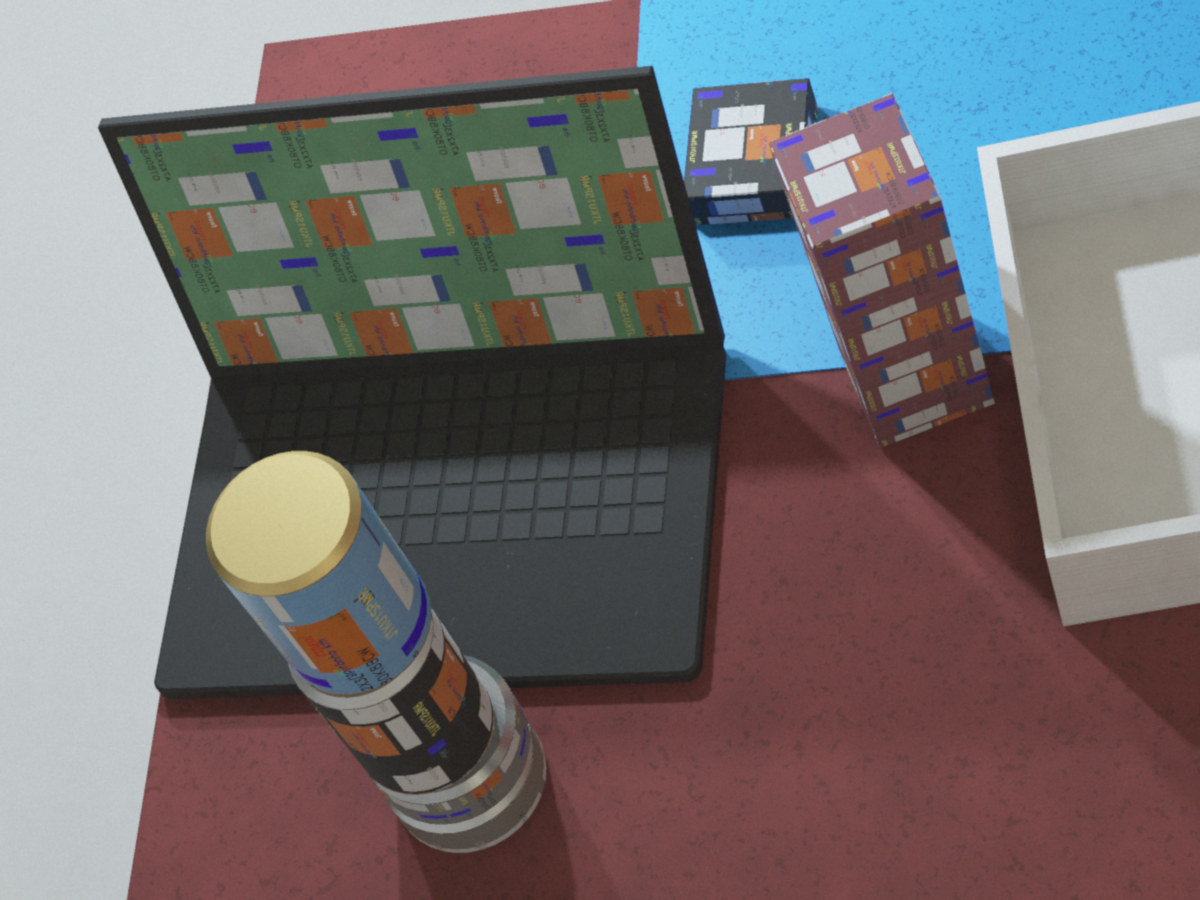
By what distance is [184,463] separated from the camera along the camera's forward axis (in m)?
2.547

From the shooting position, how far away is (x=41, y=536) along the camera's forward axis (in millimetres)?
2547

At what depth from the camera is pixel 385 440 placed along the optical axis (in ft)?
5.106

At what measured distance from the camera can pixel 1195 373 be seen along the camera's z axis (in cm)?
145.1

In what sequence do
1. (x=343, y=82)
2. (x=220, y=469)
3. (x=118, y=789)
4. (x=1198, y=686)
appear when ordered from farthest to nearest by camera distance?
1. (x=118, y=789)
2. (x=343, y=82)
3. (x=220, y=469)
4. (x=1198, y=686)

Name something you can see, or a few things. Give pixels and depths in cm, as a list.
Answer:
- box (740, 148): 157.7 cm

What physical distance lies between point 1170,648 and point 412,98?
1.609 ft

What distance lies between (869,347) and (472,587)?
0.861 feet

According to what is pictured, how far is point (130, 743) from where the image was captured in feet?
7.883

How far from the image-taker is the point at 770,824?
1.385m

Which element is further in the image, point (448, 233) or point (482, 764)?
point (448, 233)

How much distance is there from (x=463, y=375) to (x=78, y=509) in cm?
107.6

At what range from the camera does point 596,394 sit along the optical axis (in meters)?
1.533

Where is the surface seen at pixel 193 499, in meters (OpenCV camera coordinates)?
(-0.237, 0.029, 1.570)

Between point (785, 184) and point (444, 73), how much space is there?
1.384 ft

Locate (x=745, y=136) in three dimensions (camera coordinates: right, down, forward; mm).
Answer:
(85, -184, 1581)

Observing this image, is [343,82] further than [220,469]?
Yes

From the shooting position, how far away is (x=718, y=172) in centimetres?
157.2
